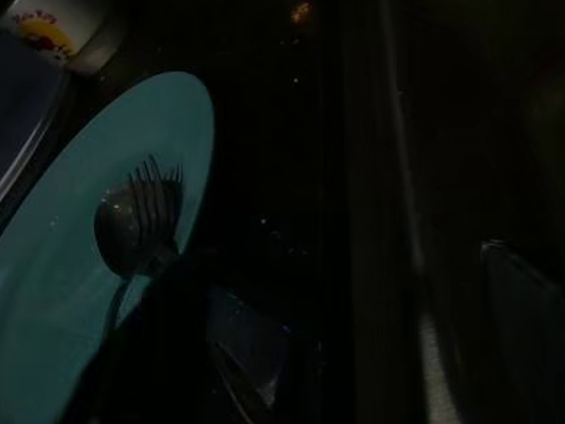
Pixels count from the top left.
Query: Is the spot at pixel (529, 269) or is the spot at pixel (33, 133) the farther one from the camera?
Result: The spot at pixel (33, 133) is further away.
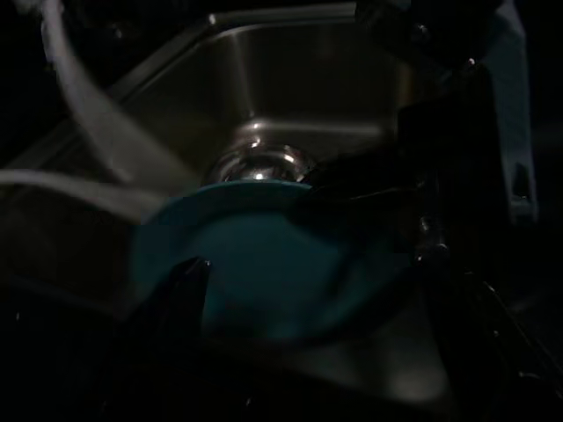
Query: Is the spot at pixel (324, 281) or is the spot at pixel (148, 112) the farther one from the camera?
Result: The spot at pixel (148, 112) is further away.
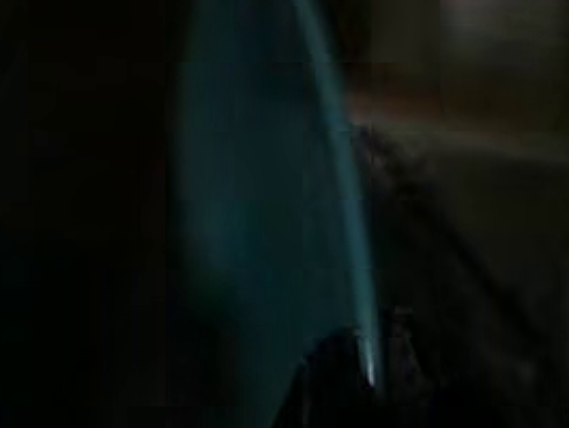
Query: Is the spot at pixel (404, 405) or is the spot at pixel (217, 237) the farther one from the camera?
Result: The spot at pixel (217, 237) is further away.
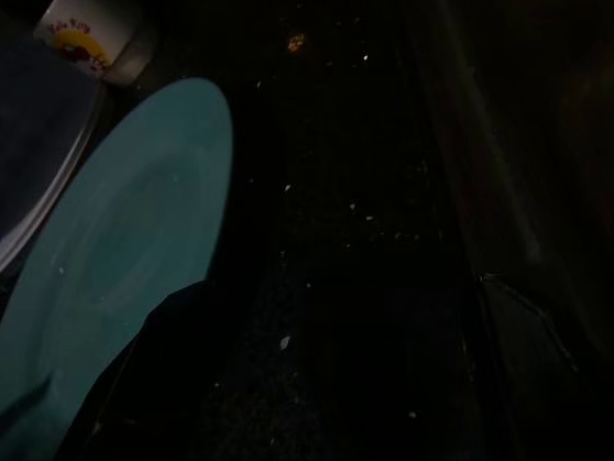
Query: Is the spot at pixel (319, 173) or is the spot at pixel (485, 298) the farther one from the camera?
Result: The spot at pixel (319, 173) is further away.
